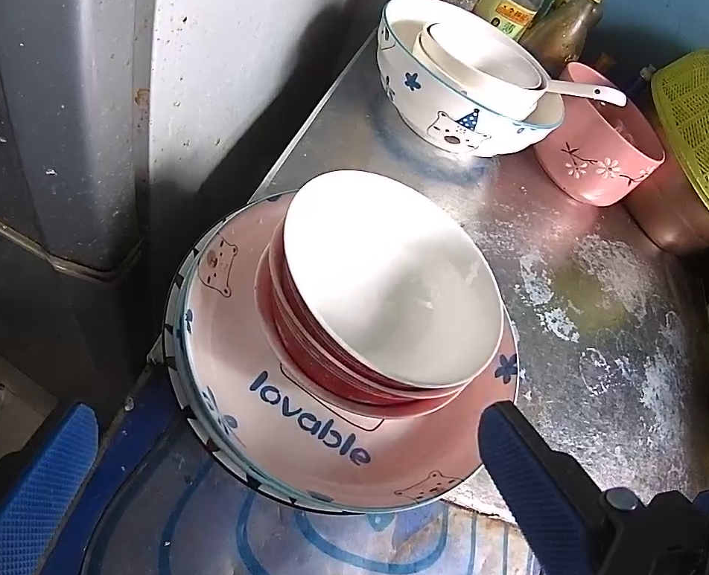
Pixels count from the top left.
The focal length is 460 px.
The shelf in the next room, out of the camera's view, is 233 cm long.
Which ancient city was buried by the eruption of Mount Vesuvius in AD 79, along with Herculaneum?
Pompeii was buried by that eruption along with Herculaneum.
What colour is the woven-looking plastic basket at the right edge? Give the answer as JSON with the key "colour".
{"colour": "yellow-green"}
Could you estimate how far the white bear bowl @ (451, 121) is from the camera? Measure in mm. Roughly is fine.
353
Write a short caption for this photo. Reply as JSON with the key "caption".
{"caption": "Bowls stacked on decorated plates beside a worn metal counter"}
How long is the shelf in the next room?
The shelf in the next room is 233 cm long.
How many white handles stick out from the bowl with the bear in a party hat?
Just one
